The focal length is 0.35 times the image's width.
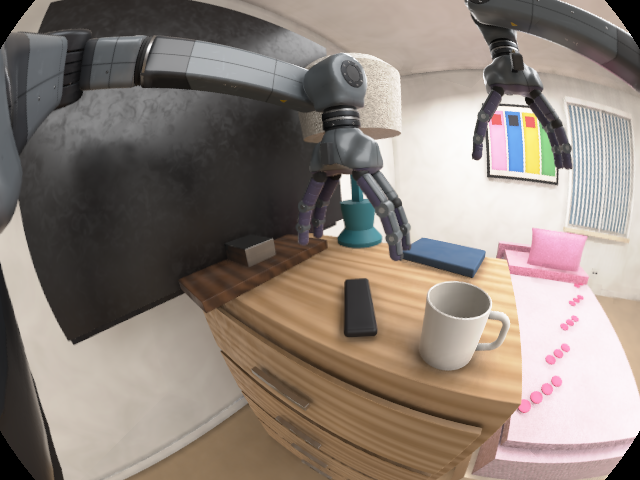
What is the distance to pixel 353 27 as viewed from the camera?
1.258m

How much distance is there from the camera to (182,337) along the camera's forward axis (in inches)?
36.12

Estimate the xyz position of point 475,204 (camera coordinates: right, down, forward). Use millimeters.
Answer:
(1919, -438, 2289)

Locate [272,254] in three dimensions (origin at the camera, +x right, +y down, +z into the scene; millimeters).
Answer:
(-136, 42, 634)

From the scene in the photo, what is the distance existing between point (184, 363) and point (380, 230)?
2380 mm

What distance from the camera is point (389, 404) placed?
0.848 ft

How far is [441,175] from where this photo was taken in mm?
2464

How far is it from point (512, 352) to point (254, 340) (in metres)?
0.496

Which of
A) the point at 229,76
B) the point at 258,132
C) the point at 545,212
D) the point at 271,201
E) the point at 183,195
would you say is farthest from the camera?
the point at 545,212

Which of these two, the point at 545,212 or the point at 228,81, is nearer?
the point at 228,81

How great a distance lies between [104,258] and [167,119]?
0.381 m

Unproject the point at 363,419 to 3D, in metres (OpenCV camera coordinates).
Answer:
(0.077, 0.316, 0.302)

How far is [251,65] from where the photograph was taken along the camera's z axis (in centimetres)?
24.8

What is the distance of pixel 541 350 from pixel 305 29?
267.3cm

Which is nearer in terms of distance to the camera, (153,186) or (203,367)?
(153,186)

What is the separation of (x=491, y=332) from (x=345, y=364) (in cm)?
24.9

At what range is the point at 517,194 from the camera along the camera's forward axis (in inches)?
74.64

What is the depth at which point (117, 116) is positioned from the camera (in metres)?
0.320

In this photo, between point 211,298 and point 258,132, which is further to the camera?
point 258,132

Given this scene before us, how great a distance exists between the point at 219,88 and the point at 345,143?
0.206 metres

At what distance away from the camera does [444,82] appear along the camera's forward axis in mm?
1995

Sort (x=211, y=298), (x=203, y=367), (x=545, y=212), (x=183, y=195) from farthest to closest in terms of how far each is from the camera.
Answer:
(x=545, y=212), (x=203, y=367), (x=183, y=195), (x=211, y=298)

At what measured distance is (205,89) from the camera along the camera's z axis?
0.817 feet
